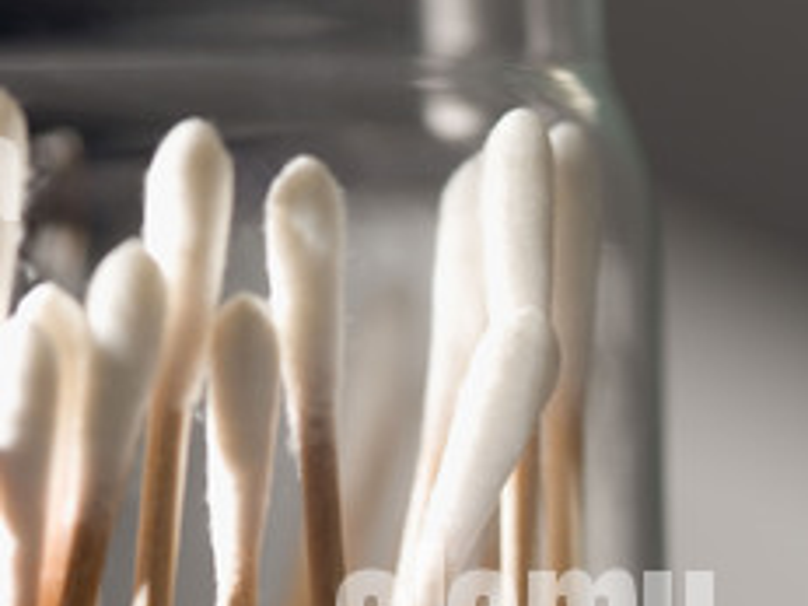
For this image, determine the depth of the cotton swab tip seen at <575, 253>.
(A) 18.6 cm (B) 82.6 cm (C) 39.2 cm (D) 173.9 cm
(A)
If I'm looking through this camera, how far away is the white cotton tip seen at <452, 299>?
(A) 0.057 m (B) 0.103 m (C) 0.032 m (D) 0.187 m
(D)
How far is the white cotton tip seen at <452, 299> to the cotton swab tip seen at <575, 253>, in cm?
0.6 cm
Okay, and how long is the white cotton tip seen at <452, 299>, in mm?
14 mm
